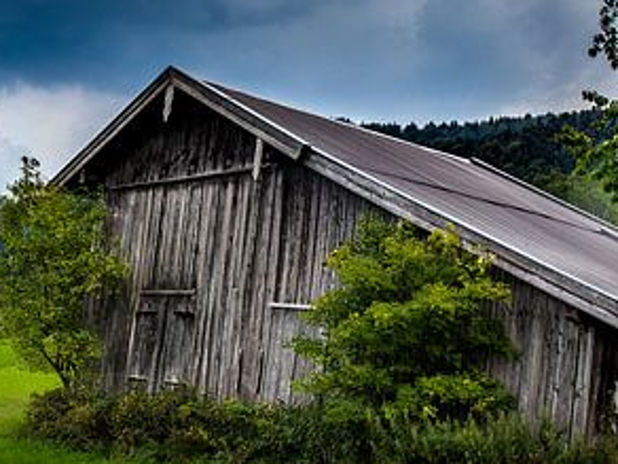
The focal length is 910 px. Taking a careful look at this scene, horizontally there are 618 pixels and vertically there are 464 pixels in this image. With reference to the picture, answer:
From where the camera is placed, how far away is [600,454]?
58.5 ft

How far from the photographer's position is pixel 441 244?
19008mm

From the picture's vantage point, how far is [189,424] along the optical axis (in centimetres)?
2113

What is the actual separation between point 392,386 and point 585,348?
11.4 ft

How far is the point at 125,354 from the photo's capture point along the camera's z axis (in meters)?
26.1

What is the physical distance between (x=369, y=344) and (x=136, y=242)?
10.0 meters

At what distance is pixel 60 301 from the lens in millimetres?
25446

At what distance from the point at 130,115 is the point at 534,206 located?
1376 centimetres

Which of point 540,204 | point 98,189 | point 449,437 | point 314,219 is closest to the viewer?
point 449,437

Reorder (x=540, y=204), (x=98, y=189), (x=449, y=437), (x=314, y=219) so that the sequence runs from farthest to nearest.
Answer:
(x=540, y=204) → (x=98, y=189) → (x=314, y=219) → (x=449, y=437)

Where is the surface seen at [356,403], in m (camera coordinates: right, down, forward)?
(0.80, 3.28, 18.62)

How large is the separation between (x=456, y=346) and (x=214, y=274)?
7.42 meters

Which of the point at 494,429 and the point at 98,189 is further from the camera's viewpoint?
the point at 98,189

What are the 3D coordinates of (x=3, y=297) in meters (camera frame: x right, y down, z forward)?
(-8.84, 1.98, 25.57)

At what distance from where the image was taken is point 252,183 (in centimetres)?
2396

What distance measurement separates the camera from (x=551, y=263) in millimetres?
18903

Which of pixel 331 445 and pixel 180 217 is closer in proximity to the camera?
pixel 331 445

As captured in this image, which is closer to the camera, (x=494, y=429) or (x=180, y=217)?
(x=494, y=429)

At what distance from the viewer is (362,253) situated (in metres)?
20.2

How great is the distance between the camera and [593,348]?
18.2m

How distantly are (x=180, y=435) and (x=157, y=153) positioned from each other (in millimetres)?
9106

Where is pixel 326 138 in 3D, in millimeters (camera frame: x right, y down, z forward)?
(399, -2513, 24998)

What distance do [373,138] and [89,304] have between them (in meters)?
10.6
